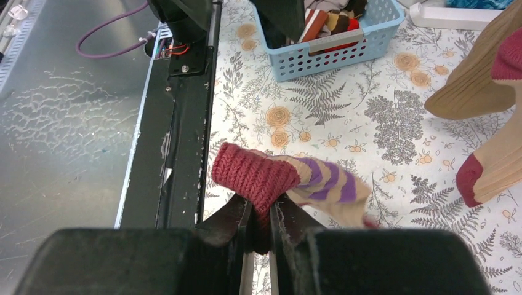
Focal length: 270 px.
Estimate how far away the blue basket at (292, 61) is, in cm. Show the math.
Physical size ≈ 19.9 cm
Edge pixels: (270, 60), (403, 20)
Size in the image = sqrt((403 - 270)^2 + (60 - 20)^2) = 139 px
Depth = focal length * physical size / size in the image = 270 * 19.9 / 139 = 38.7 cm
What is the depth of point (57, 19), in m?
0.644
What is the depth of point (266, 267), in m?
0.348
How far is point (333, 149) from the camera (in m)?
0.402
